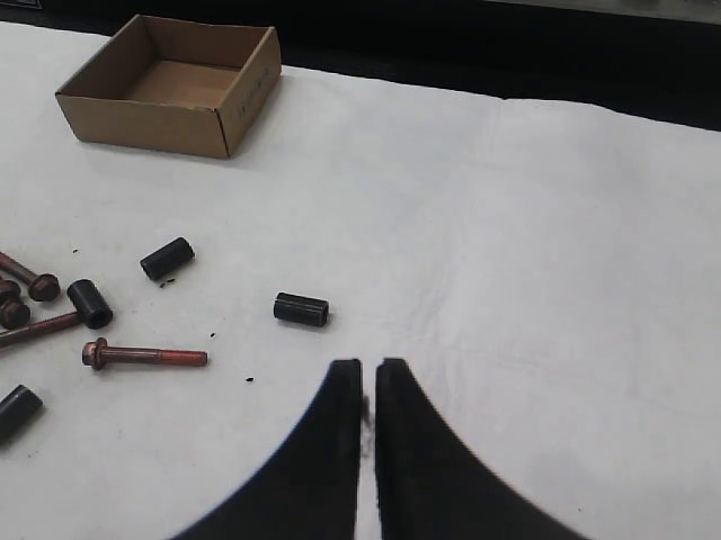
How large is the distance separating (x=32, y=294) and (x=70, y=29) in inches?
17.38

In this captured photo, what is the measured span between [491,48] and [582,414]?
42.6cm

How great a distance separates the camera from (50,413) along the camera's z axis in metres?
0.339

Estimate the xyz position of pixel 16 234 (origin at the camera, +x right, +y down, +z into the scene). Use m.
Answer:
(-0.279, -0.009, 0.444)

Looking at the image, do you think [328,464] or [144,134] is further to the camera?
[144,134]

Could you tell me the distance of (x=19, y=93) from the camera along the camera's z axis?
58.5 cm

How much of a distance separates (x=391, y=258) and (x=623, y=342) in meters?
0.170

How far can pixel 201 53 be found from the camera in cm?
59.6

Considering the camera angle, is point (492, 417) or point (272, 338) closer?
point (492, 417)

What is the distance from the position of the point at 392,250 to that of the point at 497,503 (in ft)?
1.181

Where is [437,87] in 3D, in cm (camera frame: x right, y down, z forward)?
(7.6, -17.2, 60.2)

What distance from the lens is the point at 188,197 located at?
1.548 feet

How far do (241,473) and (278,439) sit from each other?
27mm

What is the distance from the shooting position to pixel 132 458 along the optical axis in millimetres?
320

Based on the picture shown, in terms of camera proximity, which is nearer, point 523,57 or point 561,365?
point 561,365

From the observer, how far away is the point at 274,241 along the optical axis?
1.430 ft

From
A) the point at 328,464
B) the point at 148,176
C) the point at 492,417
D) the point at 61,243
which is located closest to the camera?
the point at 328,464

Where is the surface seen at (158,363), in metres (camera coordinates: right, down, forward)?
(-0.135, 0.076, 0.360)

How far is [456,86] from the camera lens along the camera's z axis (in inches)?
23.75

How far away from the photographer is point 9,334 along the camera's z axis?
36.6 cm

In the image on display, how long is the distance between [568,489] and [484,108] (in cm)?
37.1

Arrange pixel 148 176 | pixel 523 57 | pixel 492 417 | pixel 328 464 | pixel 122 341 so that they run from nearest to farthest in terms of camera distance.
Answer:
pixel 328 464, pixel 492 417, pixel 122 341, pixel 148 176, pixel 523 57

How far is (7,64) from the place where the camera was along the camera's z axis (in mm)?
626
